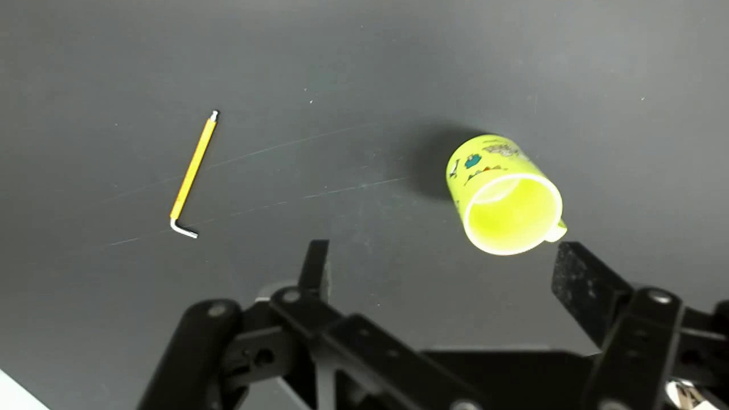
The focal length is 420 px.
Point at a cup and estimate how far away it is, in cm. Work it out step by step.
Location: (507, 198)
Opposite edges: (483, 134), (527, 250)
Span in the image = sqrt((527 - 483)^2 + (250 - 134)^2) = 124 px
True span ≈ 12.2 cm
Distance = focal length * true span / span in the image = 420 * 12.2 / 124 = 41.3 cm
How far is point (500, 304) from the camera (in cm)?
55.5
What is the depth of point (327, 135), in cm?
43.3
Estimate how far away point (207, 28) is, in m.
0.379
